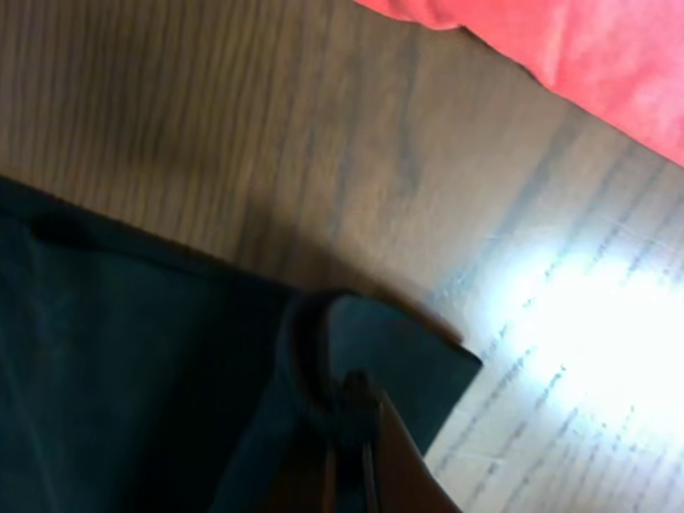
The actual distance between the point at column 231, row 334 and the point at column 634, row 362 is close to 159 millimeters.
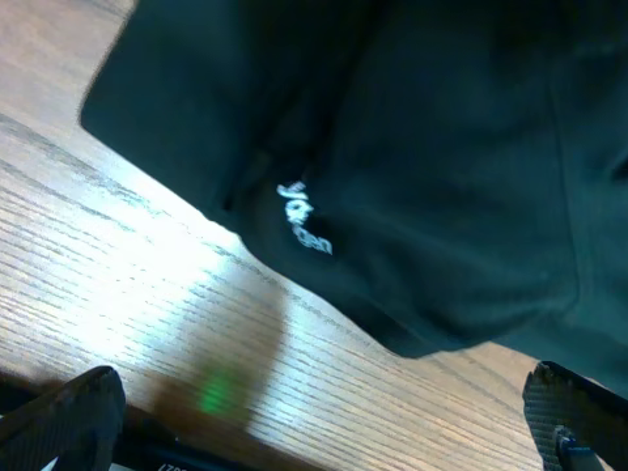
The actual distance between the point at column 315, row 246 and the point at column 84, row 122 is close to 117 millimeters.
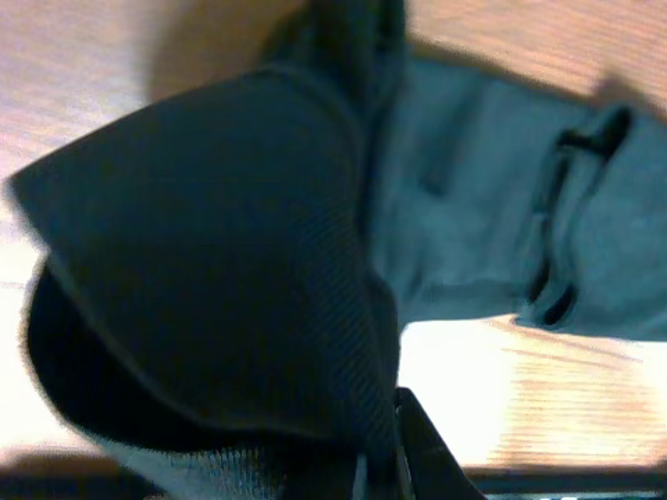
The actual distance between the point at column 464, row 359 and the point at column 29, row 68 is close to 296 millimeters.
